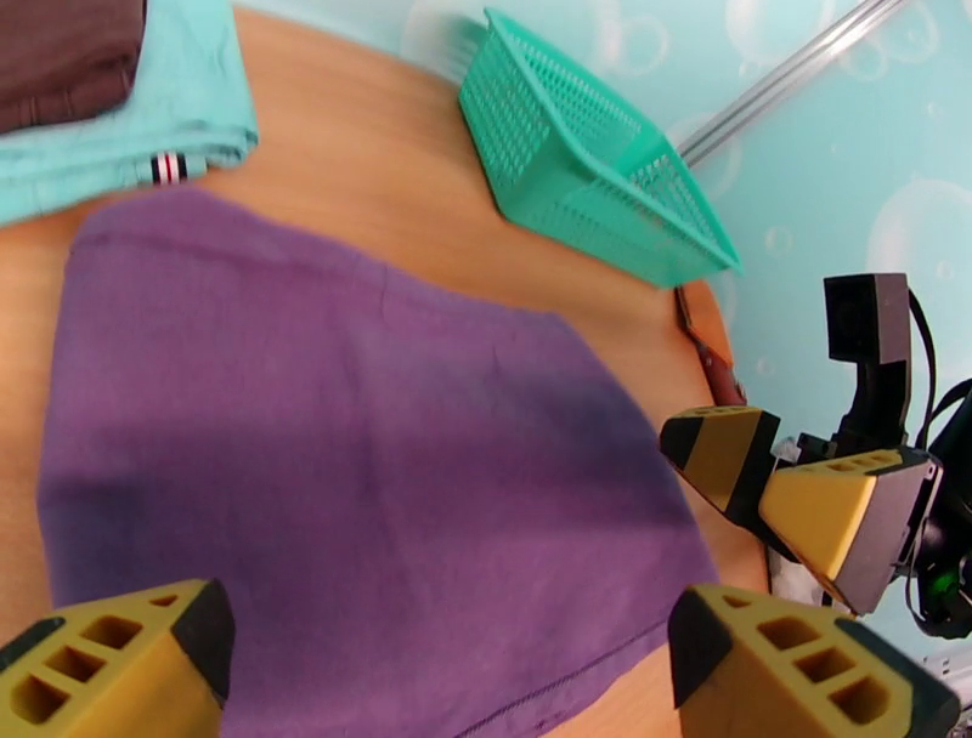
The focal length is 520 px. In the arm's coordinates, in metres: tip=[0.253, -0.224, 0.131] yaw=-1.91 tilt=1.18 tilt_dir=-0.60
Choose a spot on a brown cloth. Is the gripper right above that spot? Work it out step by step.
Brown cloth: pixel (99, 47)
Spot straight below the gripper: (311, 644)
Error right in the image ≈ -0.187 m
Error up in the image ≈ 0.211 m
Image right, in the arm's axes = (cos(yaw), sin(yaw)) = (cos(-1.91), sin(-1.91)) = (-0.333, -0.943)
Image up, in the arm's axes = (-sin(yaw), cos(yaw)) = (0.943, -0.333)
Move = error right × image right + error up × image up = -0.187 × (-0.333, -0.943) + 0.211 × (0.943, -0.333) = (0.261, 0.106) m
Target = tip + move = (0.253, -0.224) + (0.261, 0.106) = (0.514, -0.118) m
Length of the move = √(0.261² + 0.106²) = 0.282 m
Lined up (within 0.02 m)? 0.282 ≥ 0.02, so no
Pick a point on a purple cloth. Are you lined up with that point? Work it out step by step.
Purple cloth: pixel (440, 516)
Spot straight below the gripper: (311, 644)
Error right in the image ≈ 0.052 m
Error up in the image ≈ 0.063 m
Image right, in the arm's axes = (cos(yaw), sin(yaw)) = (cos(-1.91), sin(-1.91)) = (-0.333, -0.943)
Image up, in the arm's axes = (-sin(yaw), cos(yaw)) = (0.943, -0.333)
Move = error right × image right + error up × image up = 0.052 × (-0.333, -0.943) + 0.063 × (0.943, -0.333) = (0.042, -0.070) m
Target = tip + move = (0.253, -0.224) + (0.042, -0.070) = (0.295, -0.294) m
Length of the move = √(0.042² + (-0.070)²) = 0.082 m
Lined up (within 0.02 m)? 0.082 ≥ 0.02, so no
